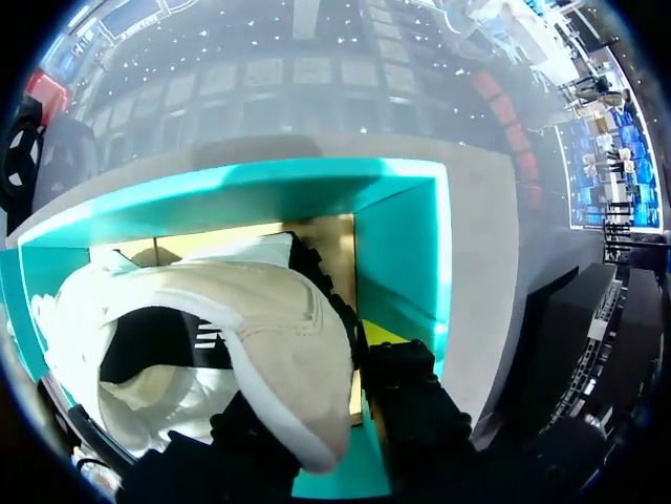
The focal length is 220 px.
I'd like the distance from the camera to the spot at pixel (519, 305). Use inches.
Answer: 11.3 inches
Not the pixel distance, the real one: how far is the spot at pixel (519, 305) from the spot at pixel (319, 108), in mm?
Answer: 437 millimeters
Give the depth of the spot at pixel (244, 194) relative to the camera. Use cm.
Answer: 8.1 centimeters
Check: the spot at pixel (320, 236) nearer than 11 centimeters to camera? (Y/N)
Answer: N
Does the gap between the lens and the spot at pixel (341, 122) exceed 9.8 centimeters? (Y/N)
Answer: Y
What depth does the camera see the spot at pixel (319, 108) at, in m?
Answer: 0.209 meters
